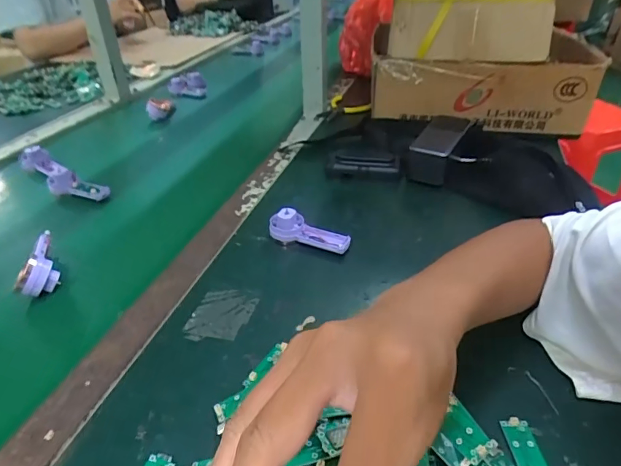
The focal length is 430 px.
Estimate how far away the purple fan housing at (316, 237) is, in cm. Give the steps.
Edge pixels: (271, 217), (344, 254)
Real span ~ 9.2 cm
Span in the image = sqrt((344 - 271)**2 + (254 - 217)**2) = 82 px
Distance from the camera = focal length * real span / span in the image = 430 * 9.2 / 82 = 48.2 cm
